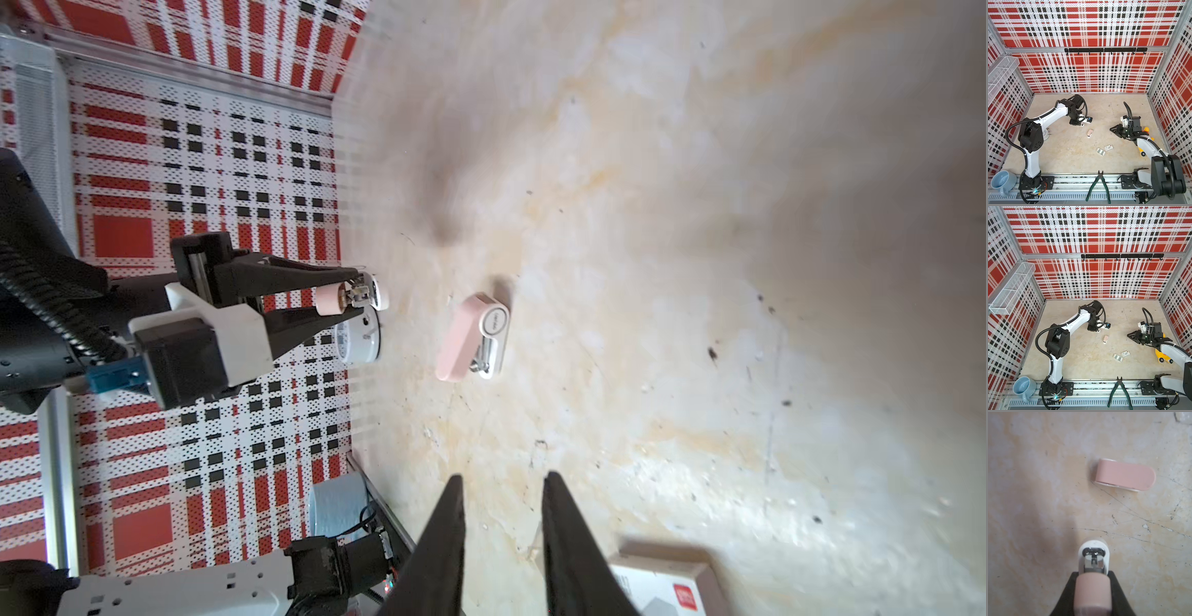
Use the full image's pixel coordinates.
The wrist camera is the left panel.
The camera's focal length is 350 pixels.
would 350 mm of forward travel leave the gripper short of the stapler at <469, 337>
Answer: no
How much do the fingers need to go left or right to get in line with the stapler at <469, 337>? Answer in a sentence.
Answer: It's 19 mm left.
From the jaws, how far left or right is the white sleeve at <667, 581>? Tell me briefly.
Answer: Close to 77 mm right.
